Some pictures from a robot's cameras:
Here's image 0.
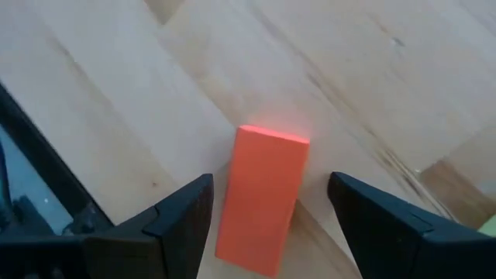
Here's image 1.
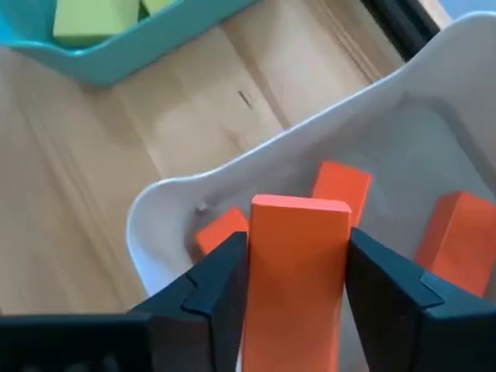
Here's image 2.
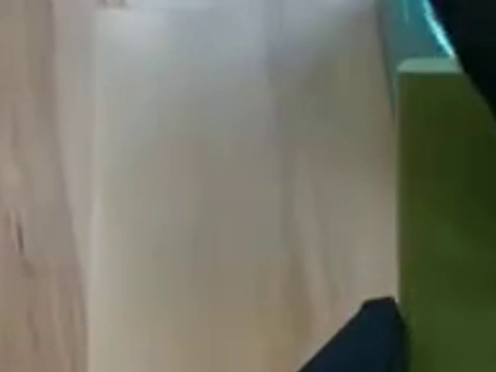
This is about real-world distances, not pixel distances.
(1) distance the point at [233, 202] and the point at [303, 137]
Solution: Just about 3.9 centimetres.
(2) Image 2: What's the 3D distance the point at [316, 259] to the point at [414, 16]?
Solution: Roughly 9.3 centimetres.
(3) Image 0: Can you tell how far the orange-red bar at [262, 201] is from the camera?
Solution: It's roughly 9.4 centimetres from the lens.
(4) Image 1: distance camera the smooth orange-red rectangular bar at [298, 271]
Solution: 9.1 centimetres from the camera.
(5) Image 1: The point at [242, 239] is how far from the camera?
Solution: I'd estimate 9.9 centimetres.
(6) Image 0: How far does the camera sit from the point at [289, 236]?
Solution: I'd say 10.8 centimetres.
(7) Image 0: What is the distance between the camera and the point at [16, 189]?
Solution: That's 13.9 centimetres.
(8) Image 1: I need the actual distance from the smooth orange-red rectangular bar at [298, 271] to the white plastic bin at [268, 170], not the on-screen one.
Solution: Looks like 12.7 centimetres.
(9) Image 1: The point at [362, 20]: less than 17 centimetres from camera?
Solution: no
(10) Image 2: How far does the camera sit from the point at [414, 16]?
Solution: It's roughly 26.3 centimetres from the lens.
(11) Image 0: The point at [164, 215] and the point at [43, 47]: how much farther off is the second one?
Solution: It's 5.6 centimetres farther away.
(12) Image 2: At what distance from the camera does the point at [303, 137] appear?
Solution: Roughly 32.4 centimetres from the viewpoint.
